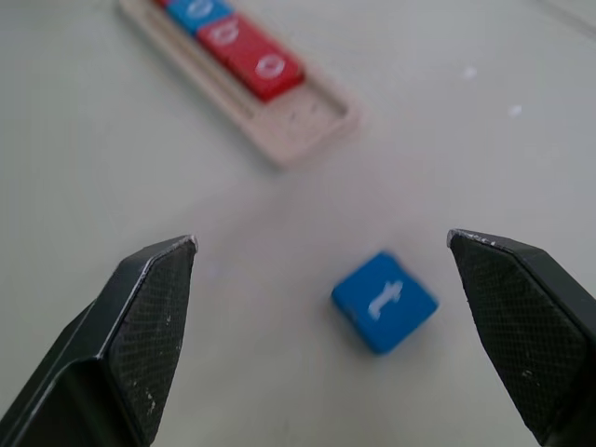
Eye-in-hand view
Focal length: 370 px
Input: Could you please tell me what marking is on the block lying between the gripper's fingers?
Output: It has a white mark that looks like the number 1.
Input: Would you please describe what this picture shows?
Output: A gripper's two black fingers are over a pale surface with a small blue block between them, and a light-coloured tray holding red and blue pieces sits near the top.
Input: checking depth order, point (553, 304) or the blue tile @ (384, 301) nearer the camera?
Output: point (553, 304)
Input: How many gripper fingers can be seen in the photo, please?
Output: Two gripper fingers.
